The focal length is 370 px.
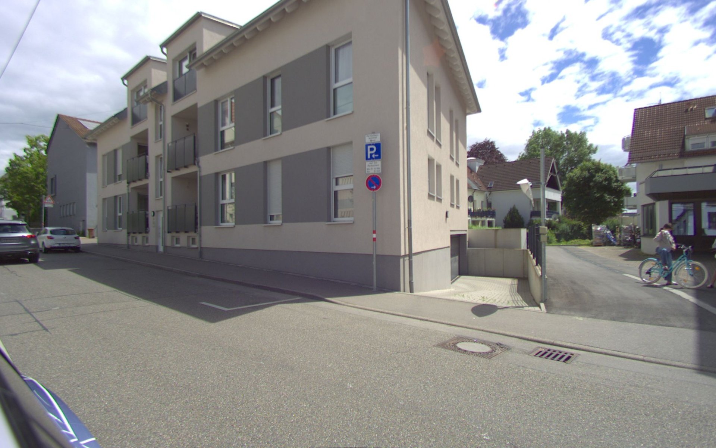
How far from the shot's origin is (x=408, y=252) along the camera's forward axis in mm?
9369

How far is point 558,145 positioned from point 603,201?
27702mm

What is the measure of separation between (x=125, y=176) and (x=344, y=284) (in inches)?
744

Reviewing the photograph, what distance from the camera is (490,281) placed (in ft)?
58.7

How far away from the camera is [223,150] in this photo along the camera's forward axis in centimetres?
1511

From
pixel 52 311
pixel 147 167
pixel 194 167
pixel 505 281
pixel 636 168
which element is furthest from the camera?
pixel 636 168

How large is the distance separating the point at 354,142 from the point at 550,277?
5.63 m

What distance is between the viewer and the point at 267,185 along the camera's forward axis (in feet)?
42.2

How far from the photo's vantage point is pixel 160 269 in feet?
46.0

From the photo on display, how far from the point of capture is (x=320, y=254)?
10.8 metres

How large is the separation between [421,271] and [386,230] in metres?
2.26

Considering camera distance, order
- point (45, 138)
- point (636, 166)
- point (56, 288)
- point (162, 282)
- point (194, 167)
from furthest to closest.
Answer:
1. point (45, 138)
2. point (636, 166)
3. point (194, 167)
4. point (162, 282)
5. point (56, 288)

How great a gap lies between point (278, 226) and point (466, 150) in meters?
13.0

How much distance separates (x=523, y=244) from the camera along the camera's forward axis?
19.3 m

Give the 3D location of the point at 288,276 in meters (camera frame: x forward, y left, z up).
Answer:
(11.23, 1.95, -1.58)

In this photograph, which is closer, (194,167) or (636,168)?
(194,167)

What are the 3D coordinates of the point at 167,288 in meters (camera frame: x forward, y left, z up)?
(9.97, 4.94, -1.70)

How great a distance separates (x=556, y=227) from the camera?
46043 mm

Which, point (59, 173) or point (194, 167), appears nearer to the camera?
point (194, 167)

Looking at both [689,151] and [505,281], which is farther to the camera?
[689,151]

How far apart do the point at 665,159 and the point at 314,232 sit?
33064 mm

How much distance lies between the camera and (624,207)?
42.1m

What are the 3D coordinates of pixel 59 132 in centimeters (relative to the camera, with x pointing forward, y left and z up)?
(4424, 3488, 1041)
